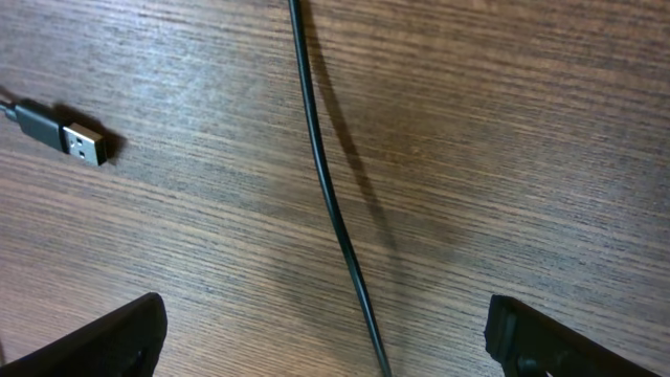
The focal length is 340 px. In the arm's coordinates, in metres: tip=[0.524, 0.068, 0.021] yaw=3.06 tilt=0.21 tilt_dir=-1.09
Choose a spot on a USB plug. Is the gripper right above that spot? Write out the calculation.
USB plug: at (71, 136)
Going straight down, the gripper lands at: (340, 264)
Error right in the picture ≈ -0.094 m
Error up in the picture ≈ 0.044 m
Picture right, in the arm's axes = (cos(yaw), sin(yaw)) = (cos(3.06), sin(3.06)) = (-0.997, 0.082)
Picture up, in the arm's axes = (-sin(yaw), cos(yaw)) = (-0.082, -0.997)
Move = error right × picture right + error up × picture up = -0.094 × (-0.997, 0.082) + 0.044 × (-0.082, -0.997) = (0.090, -0.052) m
Target = tip + move = (0.524, 0.068) + (0.090, -0.052) = (0.614, 0.016) m
Distance to move = √(0.090² + (-0.052)²) = 0.104 m
Lined up (within 0.02 m)? 0.104 ≥ 0.02, so no
